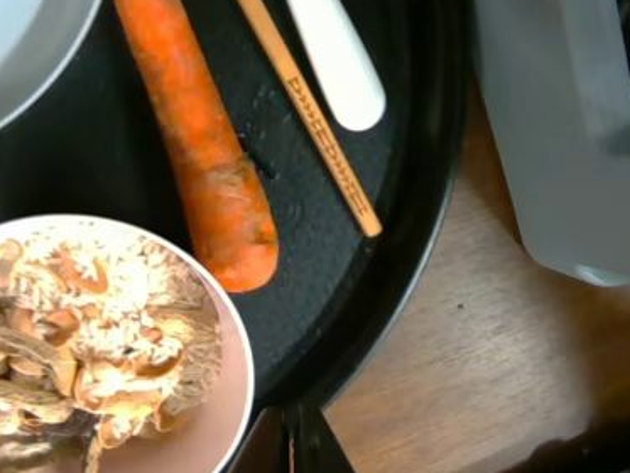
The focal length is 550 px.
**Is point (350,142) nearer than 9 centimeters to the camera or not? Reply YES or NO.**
NO

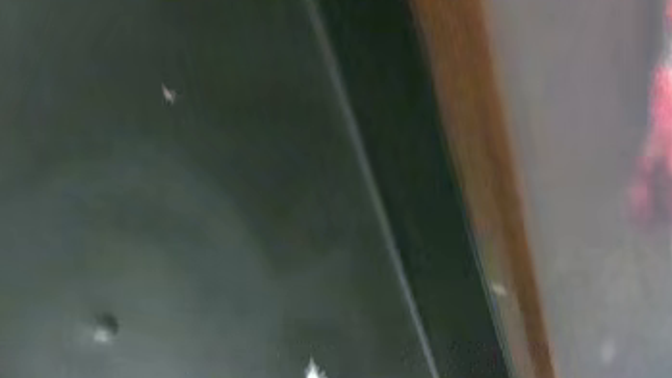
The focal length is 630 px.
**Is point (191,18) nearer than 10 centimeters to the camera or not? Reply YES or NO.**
NO

